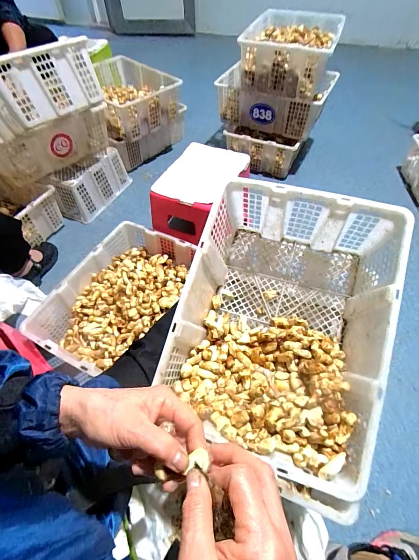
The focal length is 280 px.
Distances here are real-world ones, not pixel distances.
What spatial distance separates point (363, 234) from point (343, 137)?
1.221m

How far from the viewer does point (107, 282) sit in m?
0.881

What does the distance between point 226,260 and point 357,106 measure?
4.935 feet

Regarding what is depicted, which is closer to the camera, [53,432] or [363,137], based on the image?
[53,432]

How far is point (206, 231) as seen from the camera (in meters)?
0.525

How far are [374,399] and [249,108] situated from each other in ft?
3.943

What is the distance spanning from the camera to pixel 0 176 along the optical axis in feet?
3.599

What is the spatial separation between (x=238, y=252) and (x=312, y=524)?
616 millimetres

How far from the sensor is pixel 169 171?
87.7 centimetres

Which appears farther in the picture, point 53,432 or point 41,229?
point 41,229

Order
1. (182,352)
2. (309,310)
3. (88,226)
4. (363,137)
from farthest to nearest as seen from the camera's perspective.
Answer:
(363,137) > (88,226) > (309,310) > (182,352)

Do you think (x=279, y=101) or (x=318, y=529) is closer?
(x=318, y=529)

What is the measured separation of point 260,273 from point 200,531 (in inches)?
21.00

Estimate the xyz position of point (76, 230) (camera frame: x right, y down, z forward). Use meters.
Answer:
(-0.551, -0.203, 1.169)

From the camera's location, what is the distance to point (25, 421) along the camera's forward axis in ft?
0.759

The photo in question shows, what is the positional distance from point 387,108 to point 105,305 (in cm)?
182.8

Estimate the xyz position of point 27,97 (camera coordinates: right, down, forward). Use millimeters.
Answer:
(-502, -502, 793)

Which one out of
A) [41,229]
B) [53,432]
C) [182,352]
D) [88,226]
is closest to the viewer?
[53,432]

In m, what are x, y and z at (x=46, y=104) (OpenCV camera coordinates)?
(-0.475, -0.509, 0.836)

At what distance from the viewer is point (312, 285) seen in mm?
629

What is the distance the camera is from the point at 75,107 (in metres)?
0.889

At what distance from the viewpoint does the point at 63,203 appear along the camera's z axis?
3.683 ft

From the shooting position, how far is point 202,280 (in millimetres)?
555
